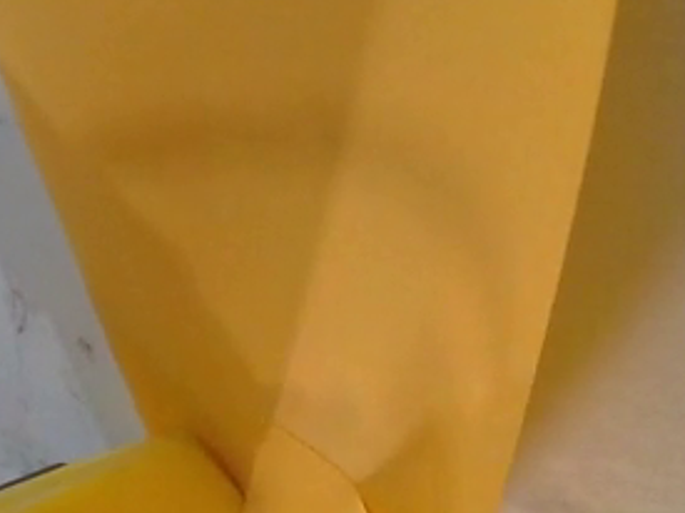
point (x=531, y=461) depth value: 98 mm
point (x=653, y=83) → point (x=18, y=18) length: 96 mm
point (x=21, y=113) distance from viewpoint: 146 mm
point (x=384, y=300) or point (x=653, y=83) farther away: Point (x=384, y=300)
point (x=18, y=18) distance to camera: 136 mm
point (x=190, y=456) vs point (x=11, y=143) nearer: Point (x=190, y=456)
